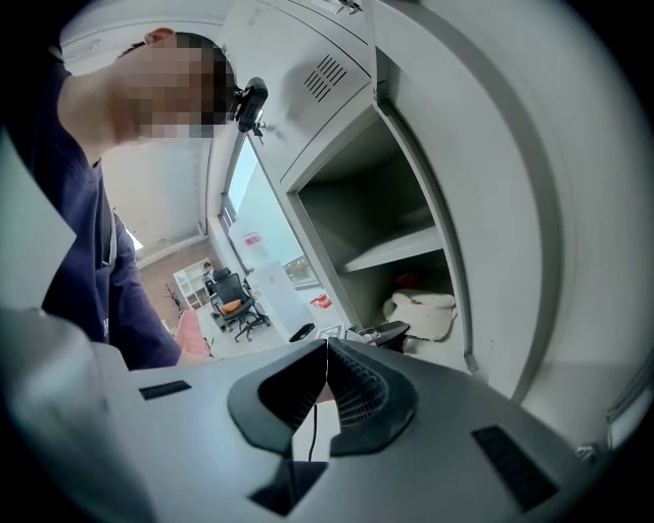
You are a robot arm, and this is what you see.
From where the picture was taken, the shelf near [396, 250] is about 27 cm away.
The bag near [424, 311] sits 32 cm from the camera.
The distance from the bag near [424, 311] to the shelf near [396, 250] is 17 cm.
